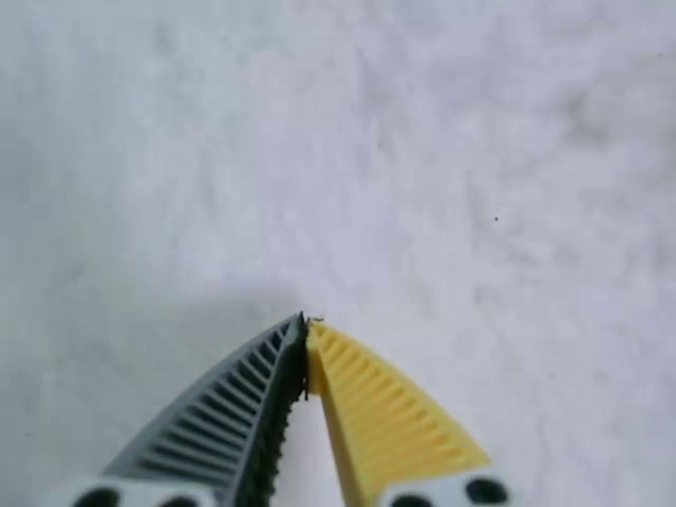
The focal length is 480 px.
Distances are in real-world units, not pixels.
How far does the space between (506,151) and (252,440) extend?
0.11 meters

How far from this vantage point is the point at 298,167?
0.15 m

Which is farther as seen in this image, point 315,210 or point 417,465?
point 315,210

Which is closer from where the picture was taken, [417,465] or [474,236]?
[417,465]

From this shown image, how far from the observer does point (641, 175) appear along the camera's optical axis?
145 mm

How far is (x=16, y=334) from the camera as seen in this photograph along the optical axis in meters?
0.14

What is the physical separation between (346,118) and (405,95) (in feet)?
0.07

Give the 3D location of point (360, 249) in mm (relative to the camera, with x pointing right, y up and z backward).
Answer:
(6, 1, -145)

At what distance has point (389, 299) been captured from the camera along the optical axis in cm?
14.3

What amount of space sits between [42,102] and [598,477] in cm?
20.5

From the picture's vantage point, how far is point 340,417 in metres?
0.10

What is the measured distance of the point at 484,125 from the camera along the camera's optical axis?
149mm

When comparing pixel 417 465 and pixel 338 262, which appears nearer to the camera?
pixel 417 465

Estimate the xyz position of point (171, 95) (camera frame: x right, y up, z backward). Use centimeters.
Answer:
(-5.5, 5.1, -15.6)

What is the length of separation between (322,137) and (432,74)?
4.1 centimetres

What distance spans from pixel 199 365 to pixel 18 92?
0.11 metres

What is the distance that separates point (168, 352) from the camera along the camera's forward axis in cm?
14.3

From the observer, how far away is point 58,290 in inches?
5.79

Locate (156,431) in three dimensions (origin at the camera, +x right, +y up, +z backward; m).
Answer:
(-0.034, -0.033, -0.087)

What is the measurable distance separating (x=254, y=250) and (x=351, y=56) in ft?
0.23

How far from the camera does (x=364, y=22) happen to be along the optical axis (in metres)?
0.16
